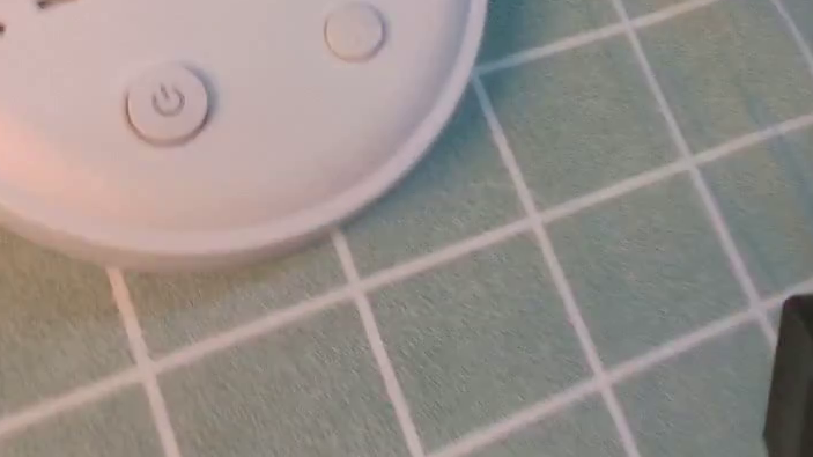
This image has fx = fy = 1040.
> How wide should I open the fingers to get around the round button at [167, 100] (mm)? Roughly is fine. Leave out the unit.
15
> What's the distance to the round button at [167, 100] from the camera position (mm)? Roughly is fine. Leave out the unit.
200
